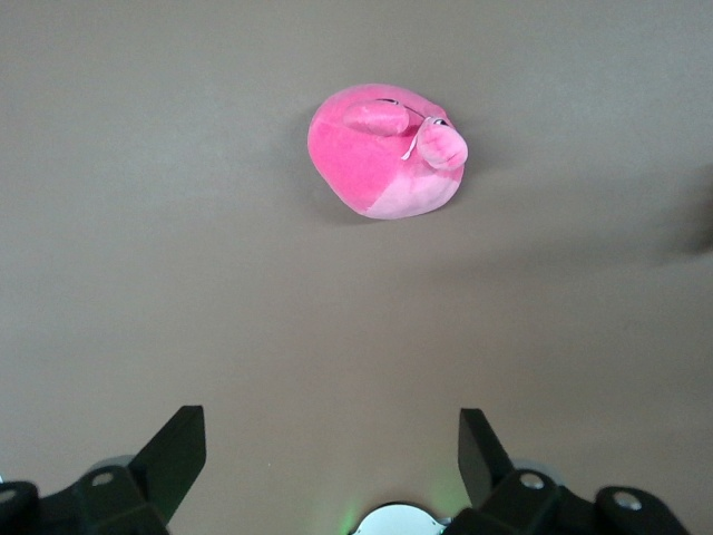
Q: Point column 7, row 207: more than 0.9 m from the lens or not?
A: No.
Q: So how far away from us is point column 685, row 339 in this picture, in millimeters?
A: Looks like 626 mm.
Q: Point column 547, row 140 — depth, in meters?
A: Its depth is about 0.570 m.
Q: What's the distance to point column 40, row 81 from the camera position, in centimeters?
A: Depth: 57.8 cm.
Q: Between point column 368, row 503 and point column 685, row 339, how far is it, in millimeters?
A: About 551 mm, straight-line.
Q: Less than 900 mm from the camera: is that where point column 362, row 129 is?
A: Yes.
